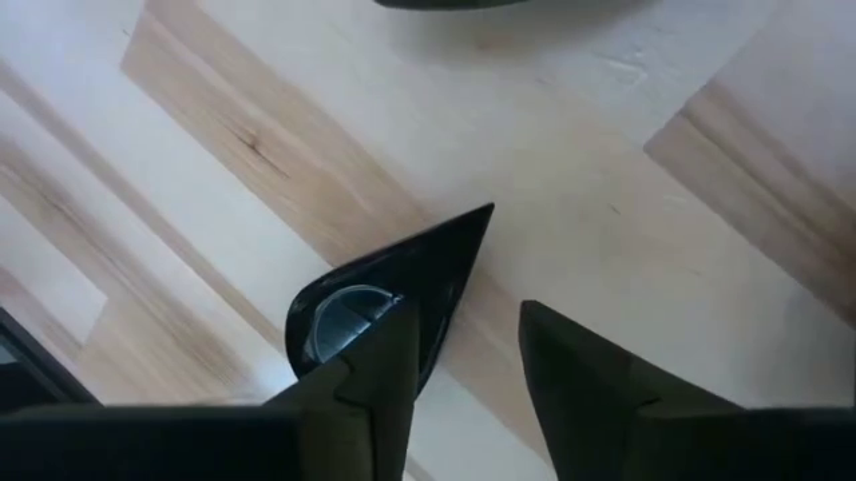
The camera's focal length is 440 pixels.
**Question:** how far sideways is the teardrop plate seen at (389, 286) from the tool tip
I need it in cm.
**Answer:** left: 2.2

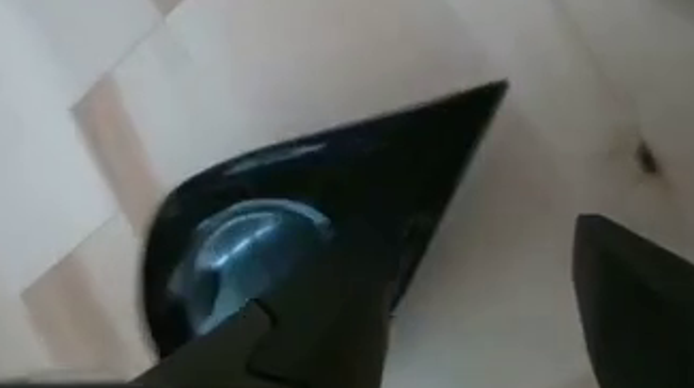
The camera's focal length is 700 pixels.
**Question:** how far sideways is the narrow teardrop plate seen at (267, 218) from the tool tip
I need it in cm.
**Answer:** left: 3.7

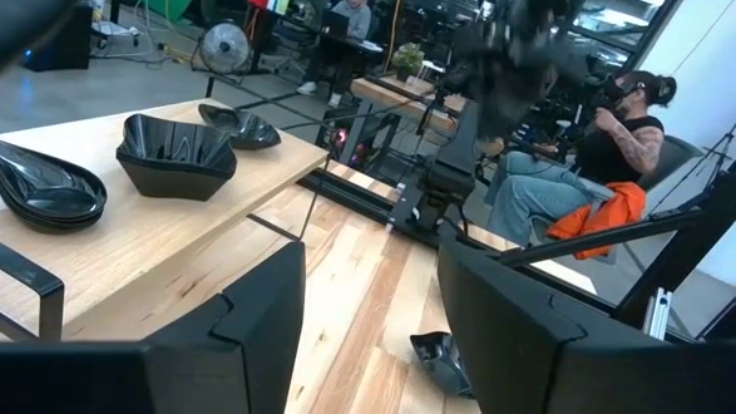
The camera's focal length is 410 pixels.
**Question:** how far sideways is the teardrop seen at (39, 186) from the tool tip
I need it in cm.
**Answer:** left: 20.6

